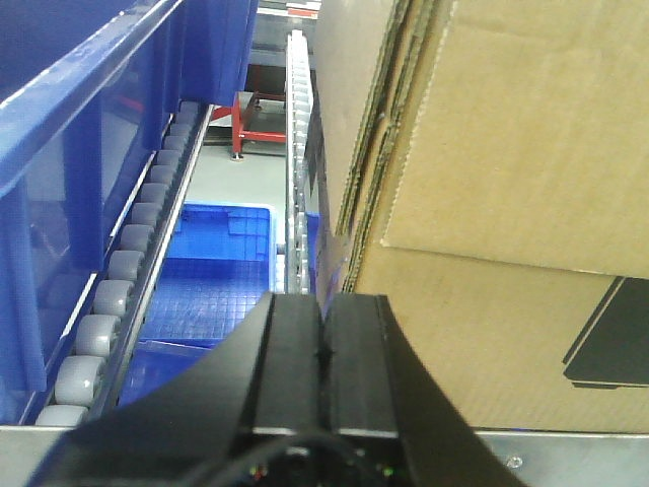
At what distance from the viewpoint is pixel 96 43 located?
27.1cm

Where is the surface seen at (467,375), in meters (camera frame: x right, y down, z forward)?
(0.084, 0.084, 0.274)

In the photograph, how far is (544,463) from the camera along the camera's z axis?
31.7 centimetres

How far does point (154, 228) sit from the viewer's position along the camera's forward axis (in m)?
0.441

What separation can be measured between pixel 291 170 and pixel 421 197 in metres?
0.426

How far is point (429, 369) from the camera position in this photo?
0.880ft

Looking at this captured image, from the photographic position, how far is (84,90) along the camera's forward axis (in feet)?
0.763

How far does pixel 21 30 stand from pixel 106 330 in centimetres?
33.7

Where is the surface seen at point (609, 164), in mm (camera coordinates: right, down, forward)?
(113, -21, 192)

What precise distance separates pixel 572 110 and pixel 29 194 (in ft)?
0.721

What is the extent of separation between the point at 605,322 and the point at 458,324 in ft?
0.248

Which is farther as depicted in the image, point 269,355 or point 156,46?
point 156,46

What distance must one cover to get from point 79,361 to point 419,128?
0.258m

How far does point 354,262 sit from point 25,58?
45.5cm

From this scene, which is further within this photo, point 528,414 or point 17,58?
point 17,58

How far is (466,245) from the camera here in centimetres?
20.9

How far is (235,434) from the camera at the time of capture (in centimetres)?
6.2

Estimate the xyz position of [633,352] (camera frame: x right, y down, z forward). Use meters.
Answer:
(0.174, 0.071, 0.274)

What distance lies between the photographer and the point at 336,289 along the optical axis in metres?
0.265

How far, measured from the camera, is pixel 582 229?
0.209 meters

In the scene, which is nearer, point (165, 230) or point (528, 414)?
point (528, 414)

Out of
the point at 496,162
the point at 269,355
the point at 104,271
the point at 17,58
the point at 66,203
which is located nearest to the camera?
the point at 269,355

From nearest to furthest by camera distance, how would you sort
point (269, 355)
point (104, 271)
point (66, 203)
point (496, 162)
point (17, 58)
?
point (269, 355)
point (496, 162)
point (66, 203)
point (104, 271)
point (17, 58)
